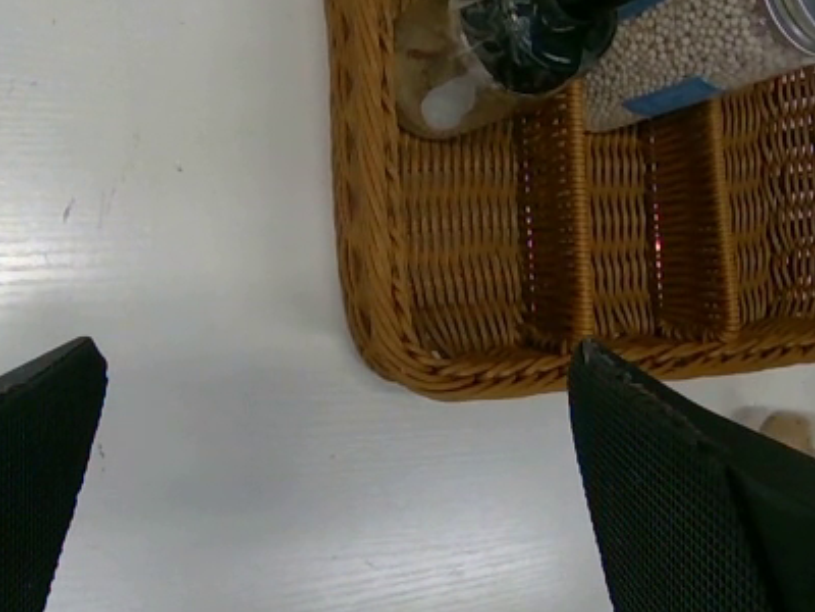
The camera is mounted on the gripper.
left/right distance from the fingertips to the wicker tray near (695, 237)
0.175 m to the right
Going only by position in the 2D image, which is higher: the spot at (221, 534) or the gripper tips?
the gripper tips
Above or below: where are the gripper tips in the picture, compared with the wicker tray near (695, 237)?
below
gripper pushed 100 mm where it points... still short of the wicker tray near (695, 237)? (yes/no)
yes
